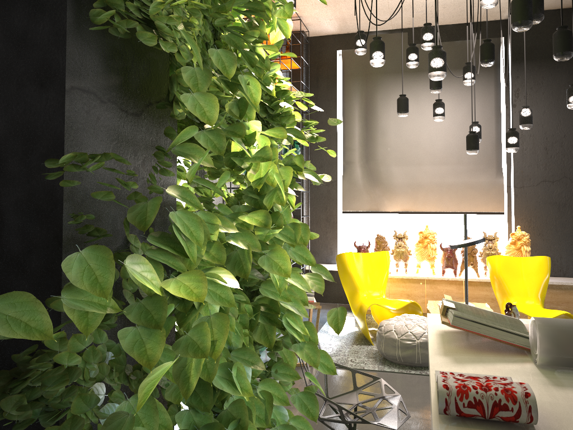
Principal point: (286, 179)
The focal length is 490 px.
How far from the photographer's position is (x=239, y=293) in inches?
44.3

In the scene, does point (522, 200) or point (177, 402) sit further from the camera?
point (522, 200)

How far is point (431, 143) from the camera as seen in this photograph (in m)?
6.90

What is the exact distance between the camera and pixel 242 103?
47.4 inches

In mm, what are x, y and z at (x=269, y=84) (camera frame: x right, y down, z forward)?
(-45, -259, 1353)

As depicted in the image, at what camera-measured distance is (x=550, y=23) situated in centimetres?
636

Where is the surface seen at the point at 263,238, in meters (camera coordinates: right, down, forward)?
(-0.05, 0.14, 1.15)

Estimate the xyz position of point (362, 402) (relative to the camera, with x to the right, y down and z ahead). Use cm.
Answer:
(40, 118, 260)

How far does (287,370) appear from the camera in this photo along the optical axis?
1.31m

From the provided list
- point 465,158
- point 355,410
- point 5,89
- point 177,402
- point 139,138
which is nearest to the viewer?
point 177,402

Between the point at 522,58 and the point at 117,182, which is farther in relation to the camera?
the point at 522,58

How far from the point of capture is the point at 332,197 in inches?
285

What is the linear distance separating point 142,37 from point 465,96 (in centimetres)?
651

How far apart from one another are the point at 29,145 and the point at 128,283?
387 millimetres

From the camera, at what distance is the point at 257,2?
1.26m

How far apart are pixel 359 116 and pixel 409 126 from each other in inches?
28.4

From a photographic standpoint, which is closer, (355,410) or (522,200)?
(355,410)

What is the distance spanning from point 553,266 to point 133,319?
6.64 metres

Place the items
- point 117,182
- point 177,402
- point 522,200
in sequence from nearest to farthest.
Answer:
point 177,402 → point 117,182 → point 522,200

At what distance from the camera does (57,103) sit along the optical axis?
3.34 feet

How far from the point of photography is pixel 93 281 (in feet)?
2.10

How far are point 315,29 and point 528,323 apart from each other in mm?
5354

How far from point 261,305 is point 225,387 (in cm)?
36
